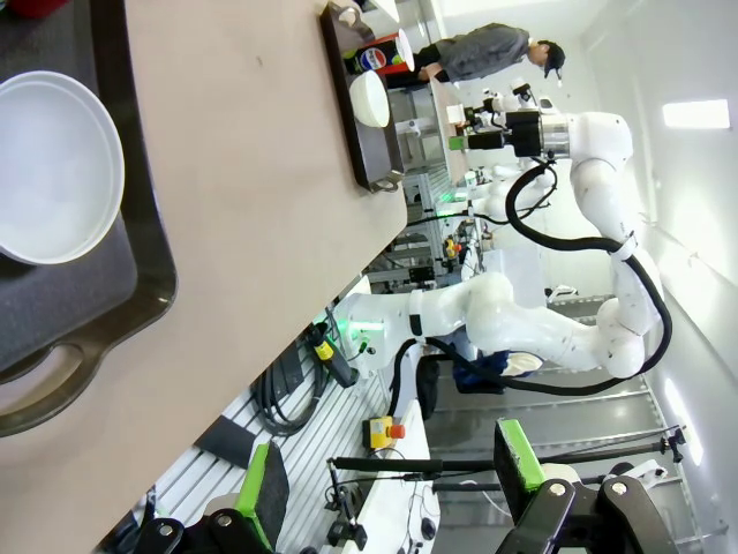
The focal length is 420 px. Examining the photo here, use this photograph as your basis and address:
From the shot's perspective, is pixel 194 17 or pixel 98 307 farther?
pixel 194 17

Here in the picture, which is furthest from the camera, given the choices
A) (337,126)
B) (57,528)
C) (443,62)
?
(443,62)

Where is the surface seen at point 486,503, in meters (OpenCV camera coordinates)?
(0.898, 1.550, 2.619)

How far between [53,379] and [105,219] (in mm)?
115

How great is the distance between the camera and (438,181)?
285.5 centimetres

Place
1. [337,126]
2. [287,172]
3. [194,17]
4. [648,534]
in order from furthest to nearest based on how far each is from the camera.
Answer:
[337,126] → [287,172] → [194,17] → [648,534]

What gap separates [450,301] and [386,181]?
325 millimetres

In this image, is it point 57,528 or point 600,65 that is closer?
point 57,528

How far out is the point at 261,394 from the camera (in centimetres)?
71.8

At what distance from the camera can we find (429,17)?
314.9 cm

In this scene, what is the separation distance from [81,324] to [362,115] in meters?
0.680

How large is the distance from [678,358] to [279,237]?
3705mm

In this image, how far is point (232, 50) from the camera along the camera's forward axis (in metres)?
0.455

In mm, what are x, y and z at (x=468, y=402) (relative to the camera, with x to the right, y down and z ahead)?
(1002, 1069, 3672)

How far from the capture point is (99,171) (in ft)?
0.813

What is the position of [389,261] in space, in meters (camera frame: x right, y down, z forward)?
(0.217, -0.184, 3.107)

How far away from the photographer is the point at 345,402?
1054 mm

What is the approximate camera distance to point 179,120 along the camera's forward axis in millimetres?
378

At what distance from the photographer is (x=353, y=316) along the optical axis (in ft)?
3.486

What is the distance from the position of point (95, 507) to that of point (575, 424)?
3.781 meters

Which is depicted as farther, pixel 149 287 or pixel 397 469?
pixel 397 469

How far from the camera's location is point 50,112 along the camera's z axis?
8.27 inches

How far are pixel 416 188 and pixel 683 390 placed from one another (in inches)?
110.77
